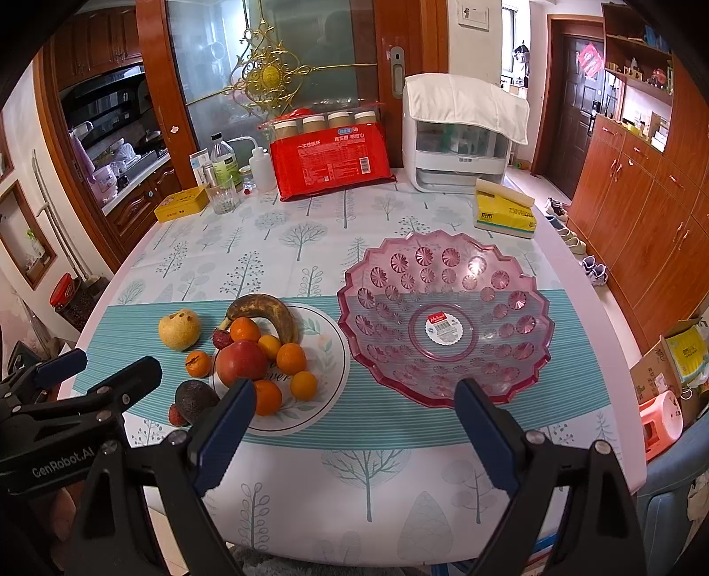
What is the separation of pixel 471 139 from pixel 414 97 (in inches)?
6.78

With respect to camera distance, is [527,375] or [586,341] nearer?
[527,375]

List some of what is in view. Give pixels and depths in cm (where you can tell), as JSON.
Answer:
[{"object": "brown banana", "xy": [270, 310], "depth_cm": 37.6}, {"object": "yellow pear", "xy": [178, 329], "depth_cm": 33.5}, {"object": "dark avocado", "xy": [195, 400], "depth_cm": 26.8}, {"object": "white plate", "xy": [328, 355], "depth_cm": 35.5}, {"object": "empty pink glass bowl", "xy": [443, 315]}, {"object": "red apple", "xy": [242, 361], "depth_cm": 29.5}]

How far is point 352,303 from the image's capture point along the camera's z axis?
1.078 ft

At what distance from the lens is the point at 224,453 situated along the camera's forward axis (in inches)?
3.11

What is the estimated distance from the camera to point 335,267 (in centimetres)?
46.3

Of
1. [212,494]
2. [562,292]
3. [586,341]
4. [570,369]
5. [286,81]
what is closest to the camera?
[212,494]

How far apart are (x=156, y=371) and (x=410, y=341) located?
0.303 meters

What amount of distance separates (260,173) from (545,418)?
0.817 meters

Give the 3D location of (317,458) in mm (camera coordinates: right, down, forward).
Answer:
(-42, 173, 269)

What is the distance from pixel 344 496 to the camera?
0.239m

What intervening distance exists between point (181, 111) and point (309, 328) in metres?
0.832

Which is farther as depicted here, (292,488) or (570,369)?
(570,369)

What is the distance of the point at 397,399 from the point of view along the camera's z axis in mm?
309

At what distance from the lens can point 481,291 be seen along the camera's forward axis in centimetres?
37.8

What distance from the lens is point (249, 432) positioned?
0.289 m

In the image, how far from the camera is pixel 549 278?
41.3cm

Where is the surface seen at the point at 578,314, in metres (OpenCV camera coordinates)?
(0.392, 0.016, 0.357)
